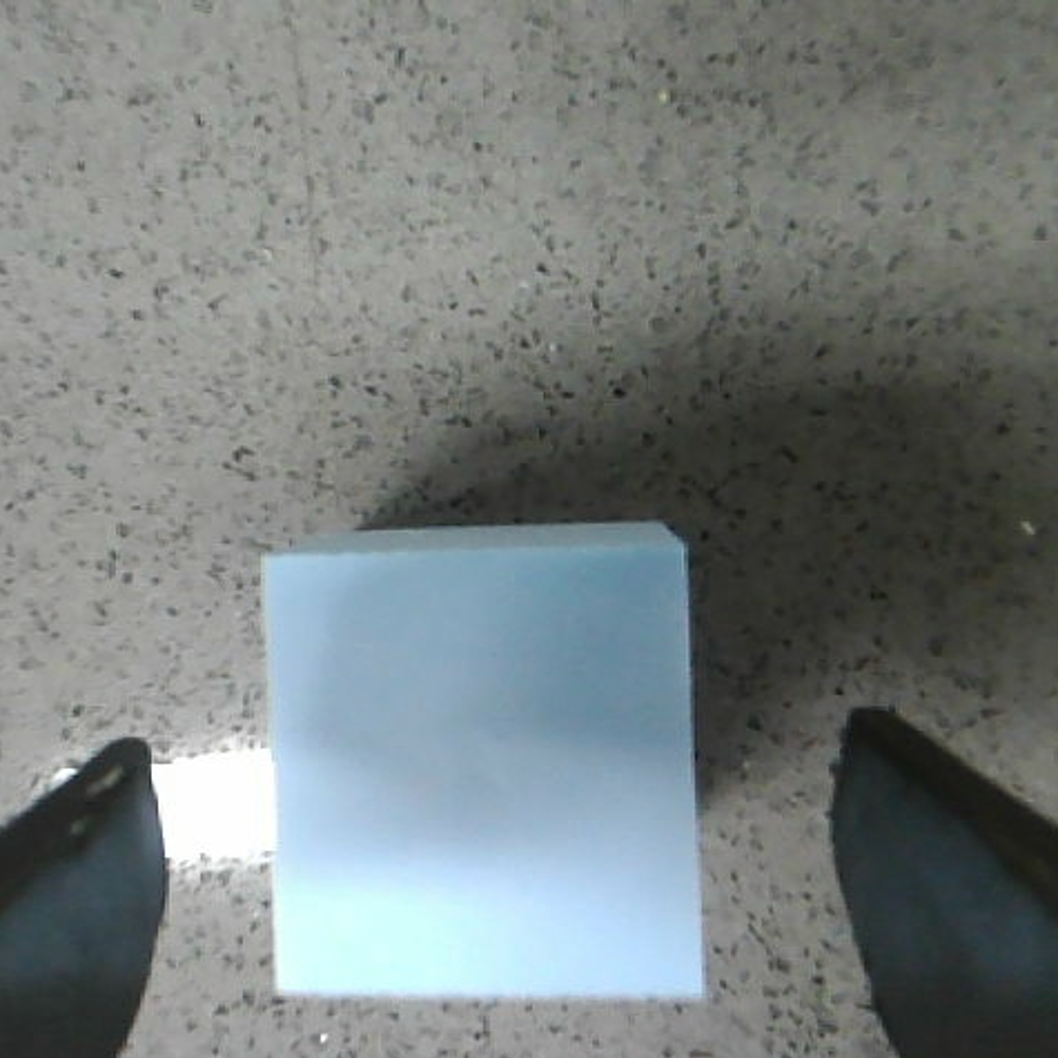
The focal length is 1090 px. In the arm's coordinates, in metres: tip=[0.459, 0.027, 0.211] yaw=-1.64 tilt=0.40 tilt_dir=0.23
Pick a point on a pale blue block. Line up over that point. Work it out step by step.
Pale blue block: pixel (479, 684)
Spot straight below the gripper: (547, 744)
Offset right in the picture ≈ -0.010 m
Offset up in the picture ≈ 0.008 m
Picture right, in the arm's axes = (cos(yaw), sin(yaw)) = (cos(-1.64), sin(-1.64)) = (-0.069, -0.998)
Picture up, in the arm's axes = (-sin(yaw), cos(yaw)) = (0.998, -0.069)
Move = offset right × picture right + offset up × picture up = -0.010 × (-0.069, -0.998) + 0.008 × (0.998, -0.069) = (0.009, 0.009) m
Target = tip + move = (0.459, 0.027) + (0.009, 0.009) = (0.468, 0.036) m
Distance to move = √(0.009² + 0.009²) = 0.013 m
Lined up to begin with (within 0.02 m)? 0.013 < 0.02, so yes
